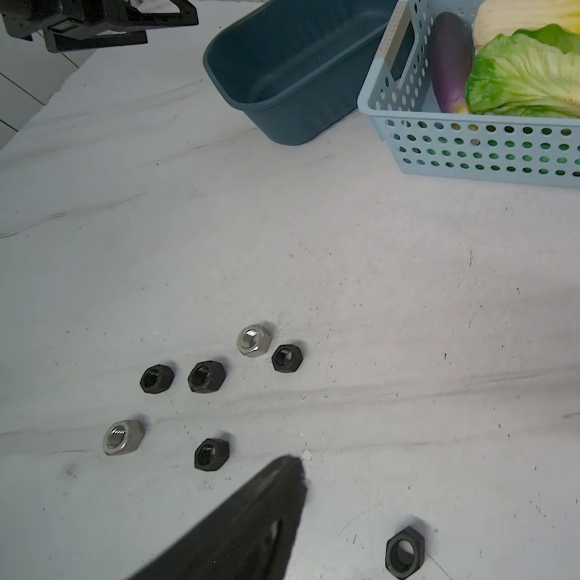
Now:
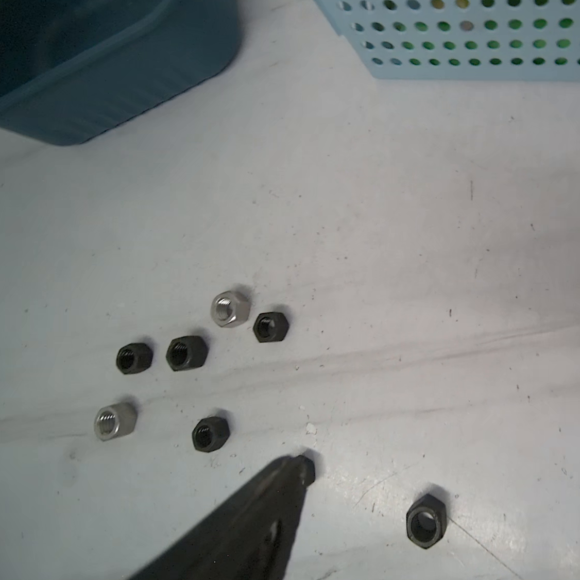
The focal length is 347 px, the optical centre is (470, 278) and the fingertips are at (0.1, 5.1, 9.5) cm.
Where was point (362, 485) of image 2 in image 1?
[347, 515]
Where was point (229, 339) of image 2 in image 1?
[247, 368]
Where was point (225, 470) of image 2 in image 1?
[217, 493]
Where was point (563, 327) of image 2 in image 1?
[540, 375]
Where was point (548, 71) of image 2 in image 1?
[534, 178]
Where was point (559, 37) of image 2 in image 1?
[541, 155]
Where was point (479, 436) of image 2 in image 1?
[462, 471]
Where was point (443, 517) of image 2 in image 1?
[421, 551]
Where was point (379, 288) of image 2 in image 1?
[386, 331]
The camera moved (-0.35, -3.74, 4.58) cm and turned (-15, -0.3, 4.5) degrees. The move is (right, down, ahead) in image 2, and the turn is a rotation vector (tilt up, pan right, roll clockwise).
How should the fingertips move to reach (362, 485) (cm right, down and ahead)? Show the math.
Same point in image 1: (347, 515)
Lens distortion: small
Corrected for the turn = (347, 515) rotated by (15, 0.3, -4.5) degrees = (378, 407)
Disparity in y = 407 − 485 = -78 px
Pixels from centre = 407 − 278 = 129 px
Depth = (focal length × move down − pixels from centre × move ahead) ÷ disparity = (347 × (-3.74) − 129 × 4.58) ÷ (-78) = (-1297.78 − 590.82) ÷ (-78) = -1888.6 ÷ (-78) = 24.2 cm
Right of the camera ≈ -7.5 cm
Down from the camera ≈ 13.5 cm
From the fingertips = (right, down, depth) − fingertips = (-7.5, 13.5, 24.2) − (0.1, 5.1, 9.5) = (-7.6, 8.4, 14.7) cm
Between the fingers? no
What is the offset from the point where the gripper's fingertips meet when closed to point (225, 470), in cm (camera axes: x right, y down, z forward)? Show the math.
Same point in image 1: (217, 493)
Lens distortion: small
Corrected for the turn = (217, 493) rotated by (15, 0.3, -4.5) degrees = (261, 398)
Disparity in y = 398 − 470 = -72 px
Pixels from centre = 398 − 278 = 120 px
Depth = (focal length × move down − pixels from centre × move ahead) ÷ disparity = (347 × (-3.74) − 120 × 4.58) ÷ (-72) = (-1297.78 − 549.6) ÷ (-72) = -1847.38 ÷ (-72) = 25.7 cm
Right of the camera ≈ -18.2 cm
Down from the camera ≈ 13.2 cm
From the fingertips = (right, down, depth) − fingertips = (-18.2, 13.2, 25.7) − (0.1, 5.1, 9.5) = (-18.3, 8.1, 16.2) cm
Between the fingers? no
